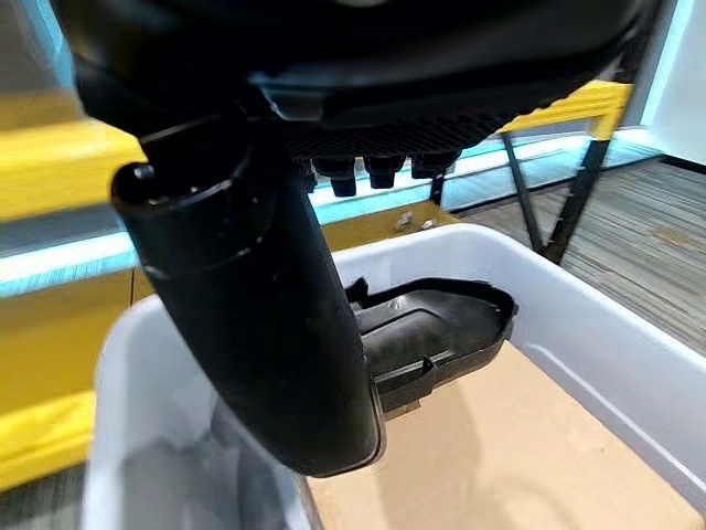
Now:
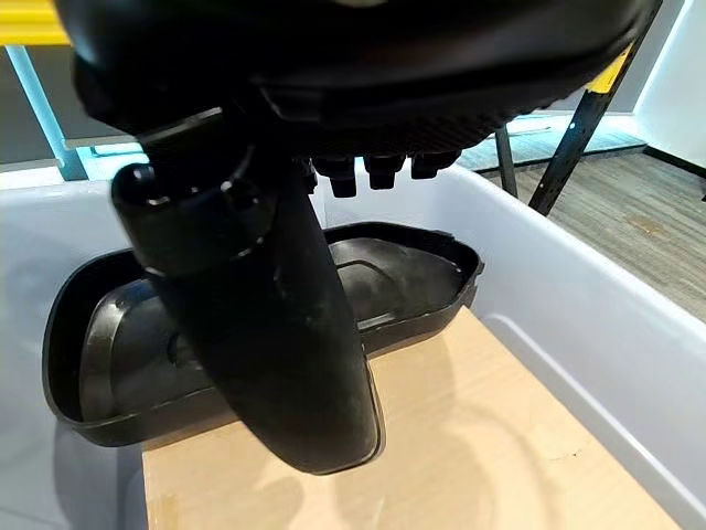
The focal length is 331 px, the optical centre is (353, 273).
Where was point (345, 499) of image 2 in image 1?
[430, 491]
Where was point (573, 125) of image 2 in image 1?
[582, 165]
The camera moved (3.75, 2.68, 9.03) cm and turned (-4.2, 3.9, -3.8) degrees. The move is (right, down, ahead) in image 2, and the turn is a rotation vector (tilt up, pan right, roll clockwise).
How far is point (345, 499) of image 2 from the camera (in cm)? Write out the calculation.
In image 1: (430, 491)
Lens distortion: small
Corrected for the turn = (430, 491) rotated by (4.2, -3.9, 3.8) degrees = (391, 459)
Parallax in x = 391 - 345 = 46 px
Pixels from centre = 391 - 353 = 38 px
Depth = (focal length · move right - pixels from centre · move ahead) / parallax = (331 · 3.75 - 38 · 9.03) / 46 = (1241.25 - 343.14) / 46 = 898.11 / 46 = 19.5 cm
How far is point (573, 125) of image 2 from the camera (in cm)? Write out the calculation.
In image 1: (582, 165)
Lens distortion: small
Corrected for the turn = (582, 165) rotated by (4.2, -3.9, 3.8) degrees = (562, 158)
Parallax in y = 158 - 125 = 33 px
Pixels from centre = 158 - 273 = -115 px
Depth = (focal length · move down - pixels from centre · move ahead) / parallax = (331 · 2.68 - (-115) · 9.03) / 33 = (887.08 - (-1038.45)) / 33 = 1925.53 / 33 = 58.3 cm
